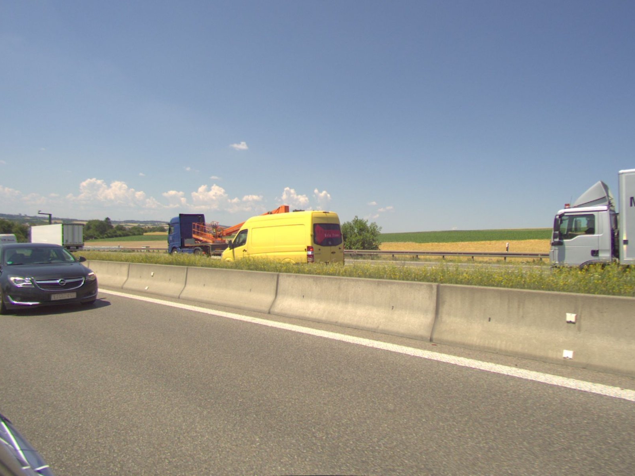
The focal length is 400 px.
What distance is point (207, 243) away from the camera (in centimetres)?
3226

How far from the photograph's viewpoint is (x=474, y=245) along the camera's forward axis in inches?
2905

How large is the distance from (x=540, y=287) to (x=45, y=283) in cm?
1223

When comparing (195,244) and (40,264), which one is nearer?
(40,264)

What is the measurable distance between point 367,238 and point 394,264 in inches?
201

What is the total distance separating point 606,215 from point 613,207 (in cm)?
27

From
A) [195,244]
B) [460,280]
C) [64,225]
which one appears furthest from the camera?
[64,225]

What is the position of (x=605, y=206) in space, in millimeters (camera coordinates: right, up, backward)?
(8209, 866, -11162)

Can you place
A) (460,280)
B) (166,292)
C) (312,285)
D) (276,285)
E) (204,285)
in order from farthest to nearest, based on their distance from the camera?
(166,292)
(204,285)
(276,285)
(312,285)
(460,280)

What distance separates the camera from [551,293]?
4832 millimetres

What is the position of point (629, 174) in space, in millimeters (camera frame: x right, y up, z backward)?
(8597, 1690, -10783)

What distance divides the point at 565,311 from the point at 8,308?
1116cm

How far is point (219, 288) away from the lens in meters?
9.34

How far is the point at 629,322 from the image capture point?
4.28 meters

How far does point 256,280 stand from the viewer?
855cm

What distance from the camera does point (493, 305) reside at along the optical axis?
5220 millimetres

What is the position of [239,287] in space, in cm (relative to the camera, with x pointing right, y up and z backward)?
(-172, -107, -882)

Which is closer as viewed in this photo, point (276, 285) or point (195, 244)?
point (276, 285)

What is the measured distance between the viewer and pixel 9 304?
32.5 ft

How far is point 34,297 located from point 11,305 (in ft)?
4.55

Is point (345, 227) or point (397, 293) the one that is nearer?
point (397, 293)

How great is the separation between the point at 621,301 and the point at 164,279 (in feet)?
33.6

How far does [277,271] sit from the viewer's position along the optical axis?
31.0 ft
